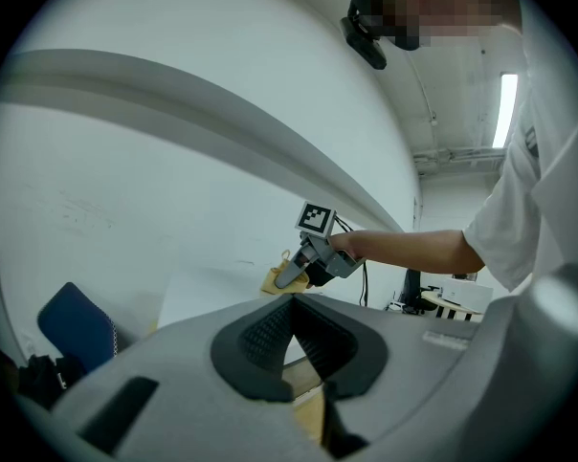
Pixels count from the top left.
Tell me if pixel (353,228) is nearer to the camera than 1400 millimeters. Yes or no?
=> yes
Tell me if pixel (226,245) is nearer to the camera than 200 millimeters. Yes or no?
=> no
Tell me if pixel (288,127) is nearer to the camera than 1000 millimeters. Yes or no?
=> yes
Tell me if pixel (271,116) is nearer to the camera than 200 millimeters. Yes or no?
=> no
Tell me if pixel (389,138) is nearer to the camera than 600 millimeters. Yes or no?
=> no
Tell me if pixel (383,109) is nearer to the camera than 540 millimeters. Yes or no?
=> no
